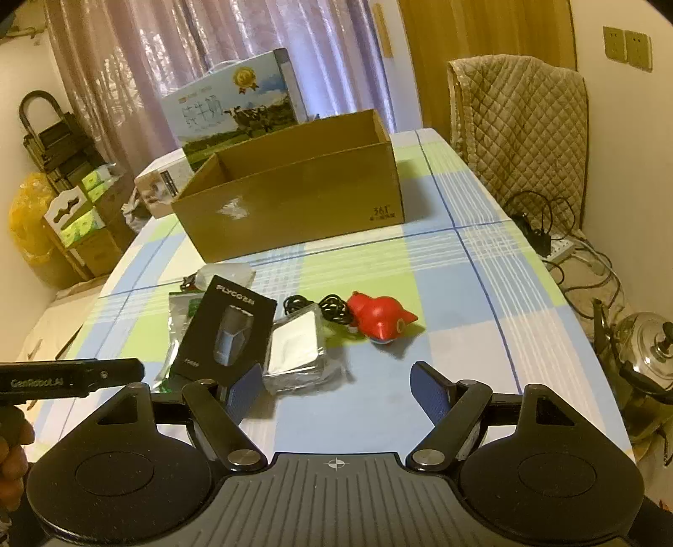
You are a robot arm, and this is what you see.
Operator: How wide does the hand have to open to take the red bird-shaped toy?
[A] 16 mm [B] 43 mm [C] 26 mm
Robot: [B]
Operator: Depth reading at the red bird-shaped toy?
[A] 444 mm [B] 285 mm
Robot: [B]
